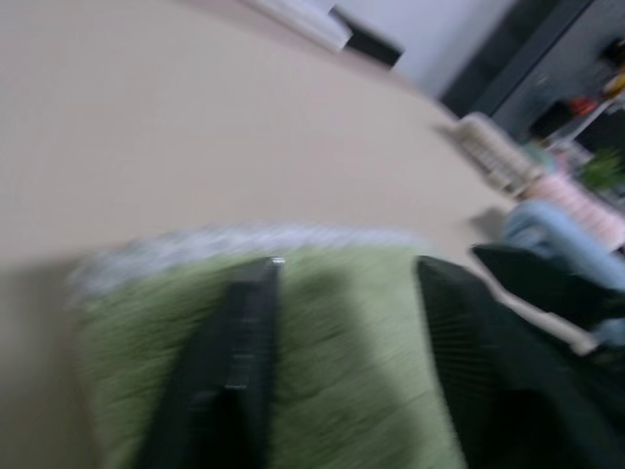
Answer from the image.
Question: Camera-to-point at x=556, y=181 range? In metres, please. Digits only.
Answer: 0.514

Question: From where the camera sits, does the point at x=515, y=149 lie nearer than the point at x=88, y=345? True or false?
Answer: false

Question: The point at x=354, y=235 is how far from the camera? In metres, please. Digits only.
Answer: 0.145

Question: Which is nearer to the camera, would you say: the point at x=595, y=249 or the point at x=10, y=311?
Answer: point at x=10, y=311

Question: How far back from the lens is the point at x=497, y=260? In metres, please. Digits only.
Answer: 0.220

